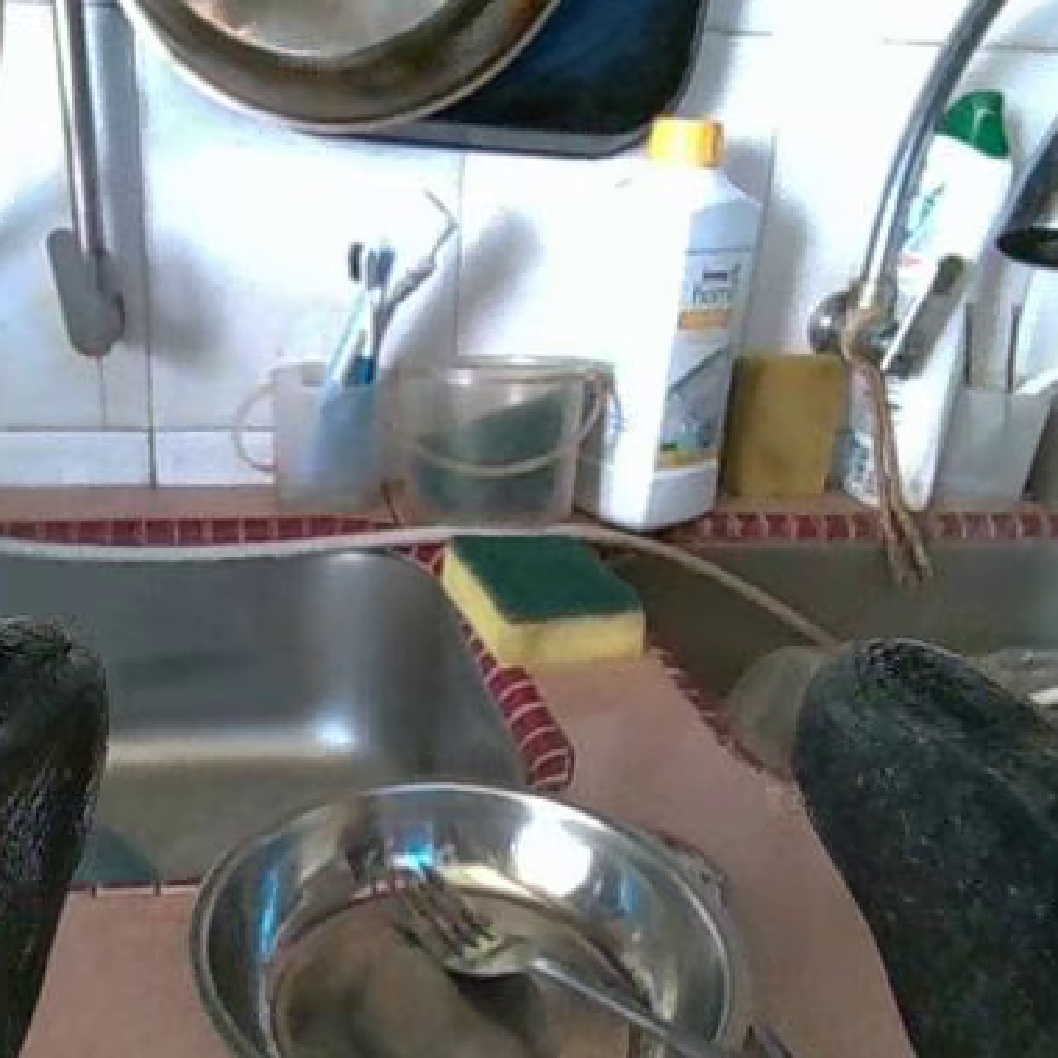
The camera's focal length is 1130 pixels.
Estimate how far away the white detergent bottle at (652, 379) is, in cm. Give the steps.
Actual size: about 22.1 cm
Edge pixels: (628, 527), (695, 121)
Size in pixels = sqrt((695 - 628)^2 + (527 - 121)^2) = 411 px
Depth = focal length * actual size / size in pixels = 1130 * 22.1 / 411 = 60.8 cm
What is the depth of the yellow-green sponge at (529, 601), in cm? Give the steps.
Actual size: about 8.5 cm
Edge pixels: (455, 601), (638, 601)
Size in pixels = 638 - 455 = 183 px
Depth = focal length * actual size / size in pixels = 1130 * 8.5 / 183 = 52.5 cm
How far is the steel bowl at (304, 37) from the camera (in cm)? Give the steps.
Actual size: about 19.4 cm
Edge pixels: (157, 37), (530, 37)
Size in pixels = 530 - 157 = 373 px
Depth = focal length * actual size / size in pixels = 1130 * 19.4 / 373 = 58.8 cm
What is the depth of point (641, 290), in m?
0.611
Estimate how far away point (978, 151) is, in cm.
63.2
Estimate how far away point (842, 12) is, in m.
0.646
